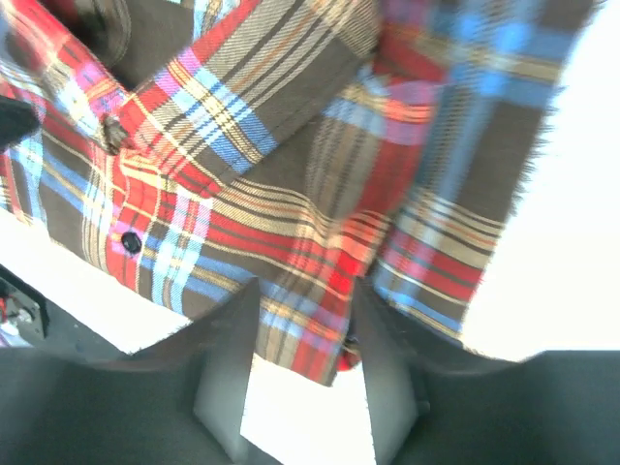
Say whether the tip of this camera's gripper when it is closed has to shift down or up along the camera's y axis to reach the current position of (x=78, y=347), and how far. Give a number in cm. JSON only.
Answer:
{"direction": "down", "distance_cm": 10.5}

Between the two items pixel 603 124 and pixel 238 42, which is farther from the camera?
pixel 603 124

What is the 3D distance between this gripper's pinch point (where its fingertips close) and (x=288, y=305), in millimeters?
45

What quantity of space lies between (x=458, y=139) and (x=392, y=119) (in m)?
0.03

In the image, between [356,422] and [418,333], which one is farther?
[356,422]

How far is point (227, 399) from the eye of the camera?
8.2cm

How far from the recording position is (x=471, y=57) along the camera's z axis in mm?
123

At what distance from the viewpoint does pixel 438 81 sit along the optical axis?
0.13 metres

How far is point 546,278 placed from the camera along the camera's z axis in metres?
0.18

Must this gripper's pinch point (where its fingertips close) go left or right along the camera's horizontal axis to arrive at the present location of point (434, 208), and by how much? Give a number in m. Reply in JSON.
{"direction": "right", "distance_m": 0.051}

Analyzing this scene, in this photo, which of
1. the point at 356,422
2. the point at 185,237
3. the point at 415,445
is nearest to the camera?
the point at 415,445

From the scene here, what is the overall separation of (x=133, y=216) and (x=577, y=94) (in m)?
0.21

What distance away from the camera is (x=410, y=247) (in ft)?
0.54

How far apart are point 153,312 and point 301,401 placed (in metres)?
0.15

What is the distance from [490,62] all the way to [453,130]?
0.02 meters

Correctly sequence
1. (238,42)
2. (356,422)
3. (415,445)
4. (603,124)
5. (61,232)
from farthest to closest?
(356,422), (61,232), (603,124), (238,42), (415,445)

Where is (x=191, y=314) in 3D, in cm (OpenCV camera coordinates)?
(-6.4, 4.2, 20.4)

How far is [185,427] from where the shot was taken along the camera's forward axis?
5.9 centimetres

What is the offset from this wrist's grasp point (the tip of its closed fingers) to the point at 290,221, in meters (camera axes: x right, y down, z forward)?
(-0.008, -0.026, 0.024)

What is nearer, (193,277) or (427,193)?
(427,193)

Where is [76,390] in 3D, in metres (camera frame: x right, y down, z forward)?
(-0.022, 0.015, 0.036)

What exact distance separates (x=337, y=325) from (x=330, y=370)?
1.09 inches

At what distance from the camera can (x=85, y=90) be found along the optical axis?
0.15m

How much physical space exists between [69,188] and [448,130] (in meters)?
0.21

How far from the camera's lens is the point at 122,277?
0.22 metres

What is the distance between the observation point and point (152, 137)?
14.5 centimetres

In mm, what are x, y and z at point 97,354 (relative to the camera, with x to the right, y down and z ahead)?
(-234, 129, 414)
